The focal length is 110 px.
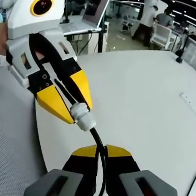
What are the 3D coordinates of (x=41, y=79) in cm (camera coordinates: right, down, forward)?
(-6.2, -2.0, 10.5)

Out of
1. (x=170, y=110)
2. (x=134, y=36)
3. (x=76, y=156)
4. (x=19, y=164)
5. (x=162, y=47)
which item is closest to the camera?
(x=76, y=156)

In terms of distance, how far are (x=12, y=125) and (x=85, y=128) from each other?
235 mm

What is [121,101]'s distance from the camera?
344 millimetres

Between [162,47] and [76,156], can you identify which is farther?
[162,47]

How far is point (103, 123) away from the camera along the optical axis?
0.945 ft

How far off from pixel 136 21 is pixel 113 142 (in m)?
4.111

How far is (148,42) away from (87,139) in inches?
136.90

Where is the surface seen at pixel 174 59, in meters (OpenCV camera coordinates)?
(0.666, -0.328, 0.699)

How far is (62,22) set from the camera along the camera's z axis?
0.991 meters

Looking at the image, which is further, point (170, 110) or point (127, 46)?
point (127, 46)

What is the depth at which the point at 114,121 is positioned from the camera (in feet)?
0.964

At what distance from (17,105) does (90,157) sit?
294 mm

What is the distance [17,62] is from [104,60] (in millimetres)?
479

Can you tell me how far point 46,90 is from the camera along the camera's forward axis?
10.6 cm

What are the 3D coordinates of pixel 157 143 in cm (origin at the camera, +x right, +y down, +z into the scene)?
(16.8, 12.9, 24.7)

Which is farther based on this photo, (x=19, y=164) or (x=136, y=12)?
(x=136, y=12)

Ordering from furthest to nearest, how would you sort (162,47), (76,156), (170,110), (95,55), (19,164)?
(162,47) > (95,55) > (170,110) > (19,164) > (76,156)

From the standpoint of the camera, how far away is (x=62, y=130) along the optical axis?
263mm

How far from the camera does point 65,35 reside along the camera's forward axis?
426mm

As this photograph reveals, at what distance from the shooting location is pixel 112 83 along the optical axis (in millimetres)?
402

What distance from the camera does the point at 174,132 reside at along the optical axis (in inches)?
10.55

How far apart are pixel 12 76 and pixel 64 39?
0.257 meters
